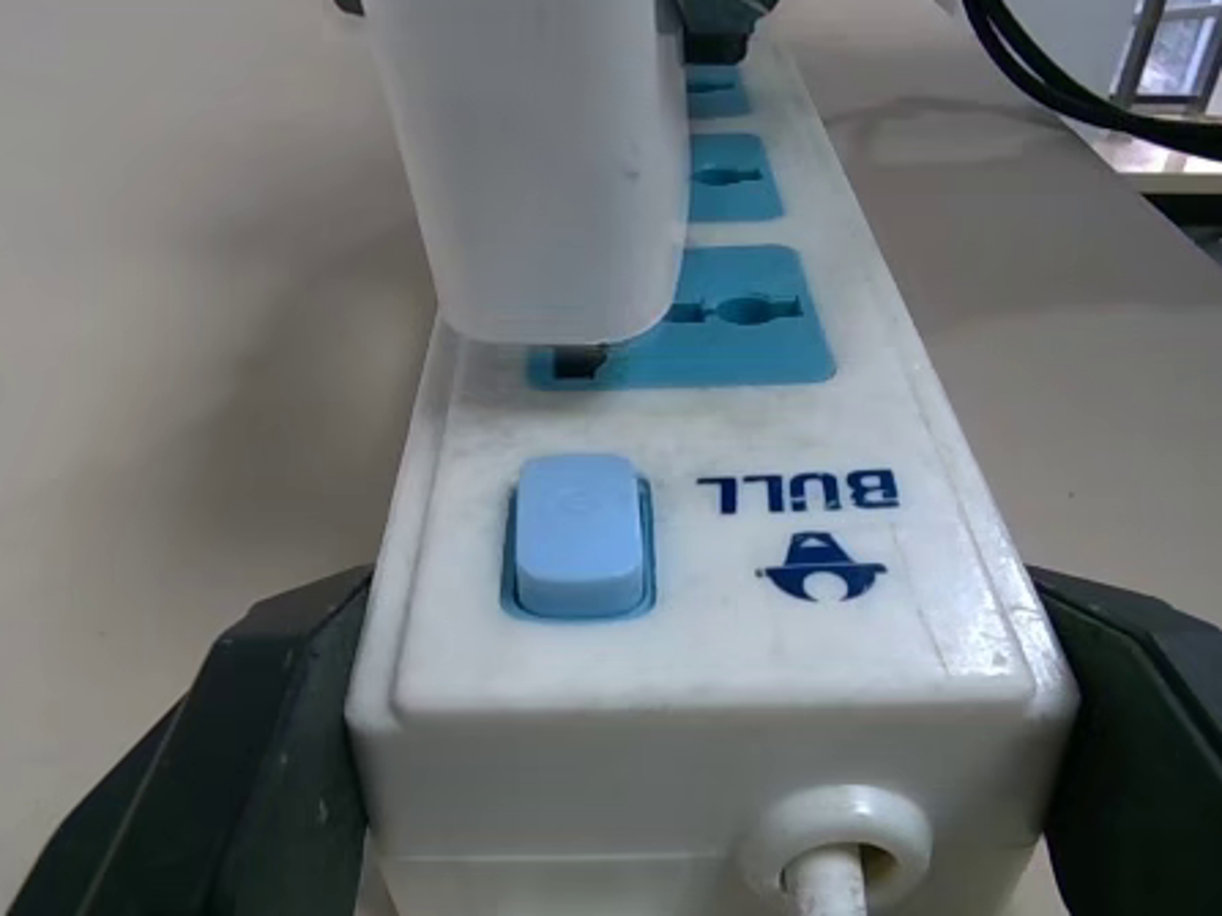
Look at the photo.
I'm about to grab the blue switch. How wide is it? 1.2 cm
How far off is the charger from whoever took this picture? 8.4 cm
